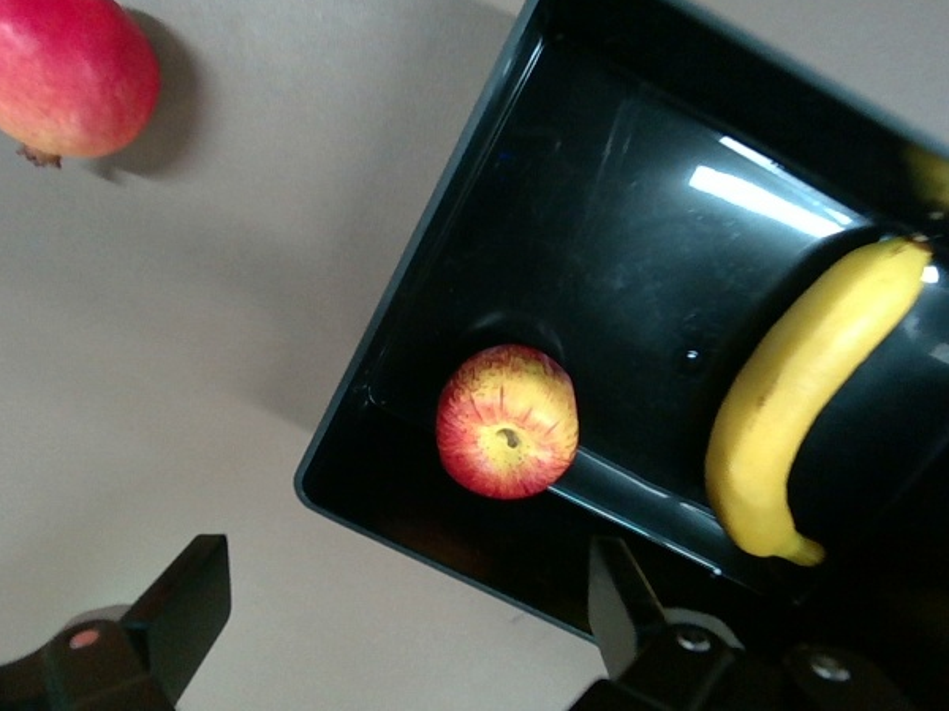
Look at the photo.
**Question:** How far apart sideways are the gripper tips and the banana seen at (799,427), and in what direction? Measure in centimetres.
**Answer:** About 18.6 centimetres to the right, I think.

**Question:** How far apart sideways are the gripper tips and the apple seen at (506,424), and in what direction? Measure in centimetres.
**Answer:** About 3.8 centimetres to the right, I think.

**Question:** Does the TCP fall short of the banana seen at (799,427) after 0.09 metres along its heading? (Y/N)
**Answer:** Y

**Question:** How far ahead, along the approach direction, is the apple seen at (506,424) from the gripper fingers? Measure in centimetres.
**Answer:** Roughly 12.4 centimetres ahead of the tips.

